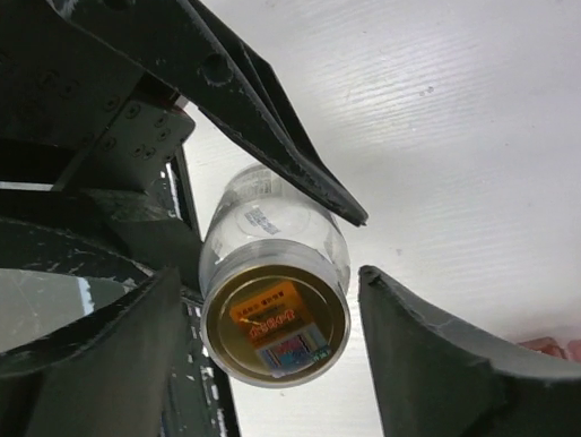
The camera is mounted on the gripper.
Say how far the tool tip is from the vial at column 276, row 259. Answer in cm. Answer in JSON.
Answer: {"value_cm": 4.0}
